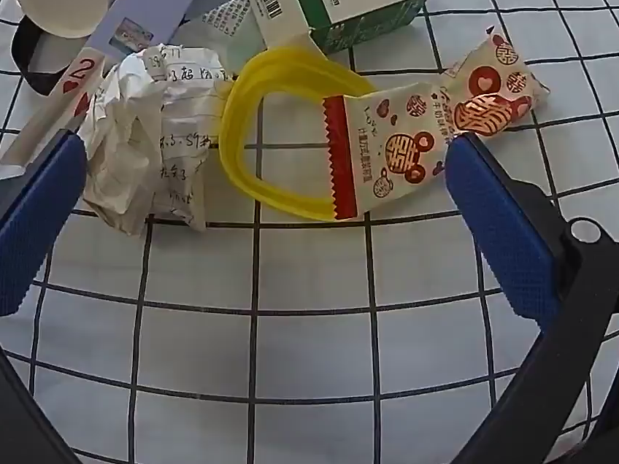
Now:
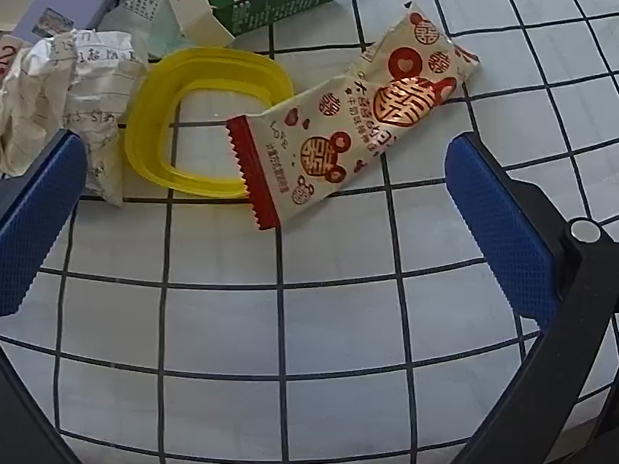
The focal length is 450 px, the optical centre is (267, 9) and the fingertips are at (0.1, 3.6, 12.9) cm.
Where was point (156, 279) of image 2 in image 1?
[245, 306]
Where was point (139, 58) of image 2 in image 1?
[229, 78]
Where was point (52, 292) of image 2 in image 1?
[126, 322]
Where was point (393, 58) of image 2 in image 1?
[473, 76]
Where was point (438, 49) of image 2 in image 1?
[516, 70]
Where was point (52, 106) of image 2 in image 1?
[145, 128]
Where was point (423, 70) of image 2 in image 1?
[501, 88]
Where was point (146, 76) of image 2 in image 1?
[232, 96]
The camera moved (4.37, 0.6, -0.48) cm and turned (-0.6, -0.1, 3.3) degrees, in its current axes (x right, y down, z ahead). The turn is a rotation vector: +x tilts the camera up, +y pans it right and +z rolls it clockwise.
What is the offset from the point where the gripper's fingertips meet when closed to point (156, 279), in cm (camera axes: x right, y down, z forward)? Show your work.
Match in image 1: (245, 306)
Lens distortion: too large to triangulate
Depth by eye ≈ 15.6 cm
Right of the camera ≈ -4.5 cm
Down from the camera ≈ 11.0 cm
From the fingertips = (right, down, depth) − fingertips = (-4.5, 11.0, 15.6) − (0.1, 3.6, 12.9) = (-4.6, 7.4, 2.7) cm
Would closing now pinch that exact spot? no
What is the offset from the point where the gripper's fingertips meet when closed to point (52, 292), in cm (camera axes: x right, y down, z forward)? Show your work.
Match in image 1: (126, 322)
Lens distortion: too large to triangulate
Depth by eye ≈ 15.0 cm
Right of the camera ≈ -9.3 cm
Down from the camera ≈ 12.3 cm
From the fingertips = (right, down, depth) − fingertips = (-9.3, 12.3, 15.0) − (0.1, 3.6, 12.9) = (-9.4, 8.7, 2.1) cm
Would closing now pinch that exact spot? no
